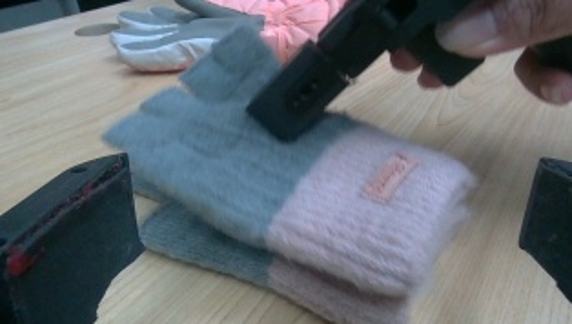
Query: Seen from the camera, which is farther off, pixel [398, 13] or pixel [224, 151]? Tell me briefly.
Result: That's pixel [224, 151].
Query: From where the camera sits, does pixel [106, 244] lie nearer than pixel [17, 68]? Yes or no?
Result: Yes
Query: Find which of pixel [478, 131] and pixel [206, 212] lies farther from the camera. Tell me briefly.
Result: Pixel [478, 131] is further away.
